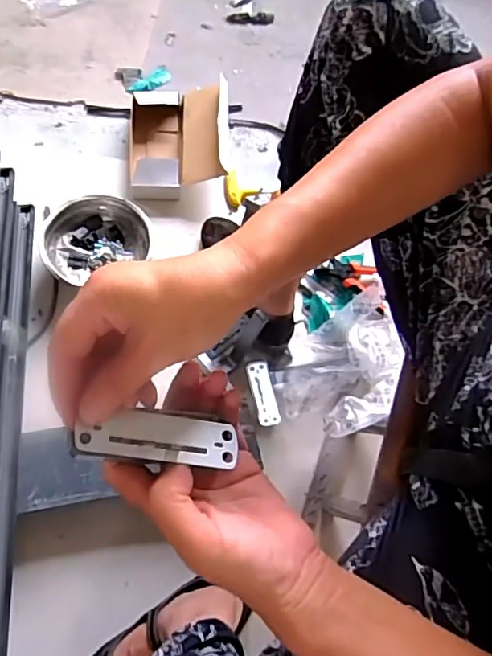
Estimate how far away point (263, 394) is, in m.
0.783
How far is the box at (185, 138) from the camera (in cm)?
103.4
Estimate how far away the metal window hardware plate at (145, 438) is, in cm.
31.3
